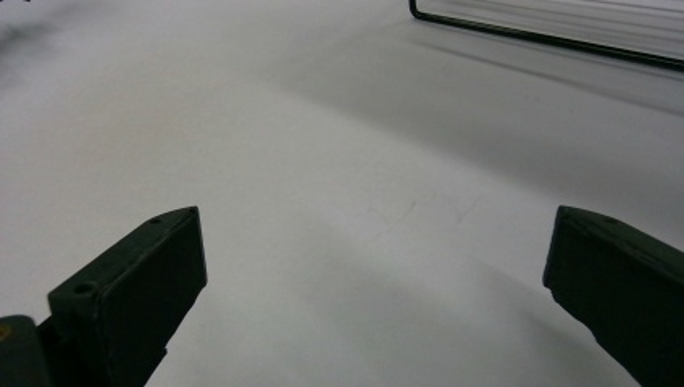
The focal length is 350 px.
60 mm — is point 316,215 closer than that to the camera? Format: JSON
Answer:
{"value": false}
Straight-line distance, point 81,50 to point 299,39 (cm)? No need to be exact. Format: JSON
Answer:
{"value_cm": 21}
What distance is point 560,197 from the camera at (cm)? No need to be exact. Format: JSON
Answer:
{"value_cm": 13}
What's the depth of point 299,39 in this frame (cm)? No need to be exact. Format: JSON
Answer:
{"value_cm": 24}
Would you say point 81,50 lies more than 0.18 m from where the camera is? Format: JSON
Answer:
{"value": true}
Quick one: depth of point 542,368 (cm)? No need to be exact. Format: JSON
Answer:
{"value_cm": 10}
